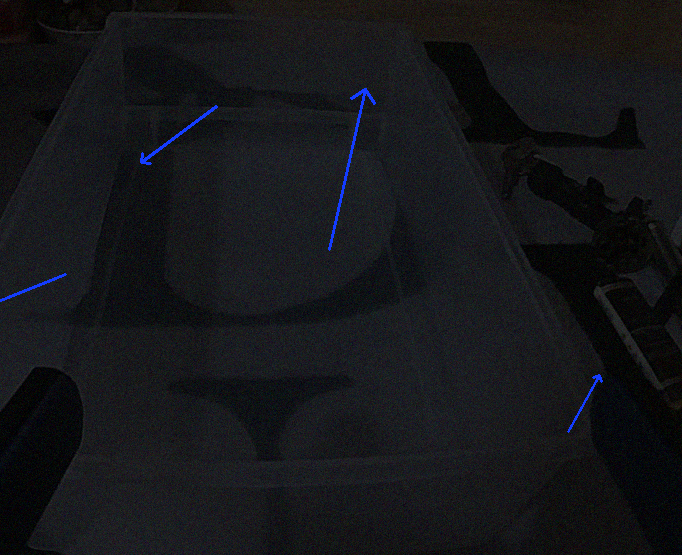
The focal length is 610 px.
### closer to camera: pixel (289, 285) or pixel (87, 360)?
Pixel (87, 360).

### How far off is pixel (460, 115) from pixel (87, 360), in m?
Approx. 0.290m.

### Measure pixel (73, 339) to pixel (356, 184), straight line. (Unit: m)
Approx. 0.170m.

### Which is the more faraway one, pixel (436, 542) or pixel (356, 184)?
Pixel (356, 184).

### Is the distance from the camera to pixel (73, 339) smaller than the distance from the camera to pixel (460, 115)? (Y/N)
Y.

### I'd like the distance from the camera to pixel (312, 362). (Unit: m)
Approx. 0.236m.

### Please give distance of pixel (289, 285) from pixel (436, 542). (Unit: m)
Approx. 0.131m.

